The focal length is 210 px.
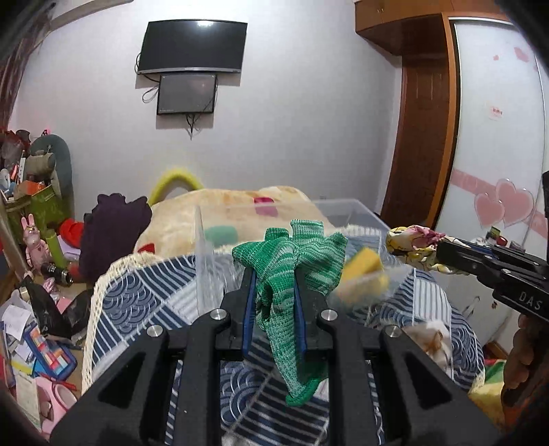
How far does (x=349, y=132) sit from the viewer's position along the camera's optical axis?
69.22 inches

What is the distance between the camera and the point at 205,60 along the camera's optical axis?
1044 mm

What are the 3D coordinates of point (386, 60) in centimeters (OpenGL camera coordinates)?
(119.7, 174.6, -153.5)

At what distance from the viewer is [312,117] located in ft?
5.150

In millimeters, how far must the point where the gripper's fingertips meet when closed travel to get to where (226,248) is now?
188

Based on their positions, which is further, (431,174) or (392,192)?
(392,192)

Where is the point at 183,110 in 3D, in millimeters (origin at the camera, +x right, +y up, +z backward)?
(-599, 730, -1149)

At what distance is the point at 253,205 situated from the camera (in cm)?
28.9

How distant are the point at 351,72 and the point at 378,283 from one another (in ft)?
6.647

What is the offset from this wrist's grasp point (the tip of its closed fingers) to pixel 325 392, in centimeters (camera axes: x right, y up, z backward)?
(4.8, -12.9, -1.9)

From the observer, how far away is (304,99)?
4.851ft

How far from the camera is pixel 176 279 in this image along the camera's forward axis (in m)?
0.250

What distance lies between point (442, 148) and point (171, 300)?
216.0 centimetres

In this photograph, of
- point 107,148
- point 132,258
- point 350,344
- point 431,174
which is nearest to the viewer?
point 350,344

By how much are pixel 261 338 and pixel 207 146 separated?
1.439 meters

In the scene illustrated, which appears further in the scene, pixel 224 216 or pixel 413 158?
pixel 413 158

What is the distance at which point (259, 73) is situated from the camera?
1.272 metres

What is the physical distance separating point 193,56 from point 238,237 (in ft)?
4.605

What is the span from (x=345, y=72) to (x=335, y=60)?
0.495 ft

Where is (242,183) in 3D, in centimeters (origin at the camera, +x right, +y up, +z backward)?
(-25.3, 29.7, -161.4)

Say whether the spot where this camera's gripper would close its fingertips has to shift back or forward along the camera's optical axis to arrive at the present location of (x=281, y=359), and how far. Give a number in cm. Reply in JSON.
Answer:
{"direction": "back", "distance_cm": 4.3}

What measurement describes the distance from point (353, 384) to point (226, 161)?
1574 millimetres

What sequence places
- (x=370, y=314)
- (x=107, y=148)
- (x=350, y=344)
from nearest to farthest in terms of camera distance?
(x=350, y=344), (x=370, y=314), (x=107, y=148)

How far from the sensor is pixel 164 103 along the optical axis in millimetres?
1074

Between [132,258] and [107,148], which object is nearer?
[132,258]

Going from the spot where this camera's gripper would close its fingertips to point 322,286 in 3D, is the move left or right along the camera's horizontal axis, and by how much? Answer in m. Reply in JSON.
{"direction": "right", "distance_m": 0.029}

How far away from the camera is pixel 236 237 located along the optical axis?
0.992 feet
